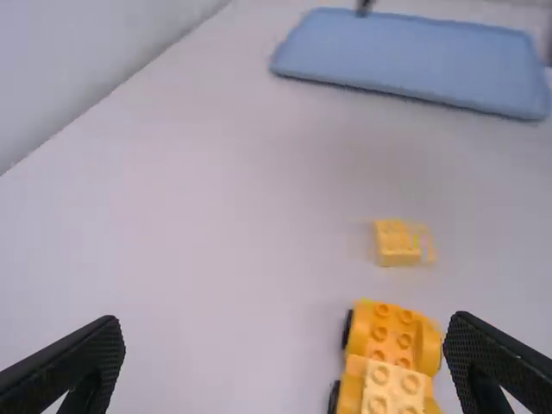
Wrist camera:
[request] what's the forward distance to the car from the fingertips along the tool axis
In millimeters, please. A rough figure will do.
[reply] 92
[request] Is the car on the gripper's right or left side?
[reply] right
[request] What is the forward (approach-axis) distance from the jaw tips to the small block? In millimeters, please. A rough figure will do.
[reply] 161
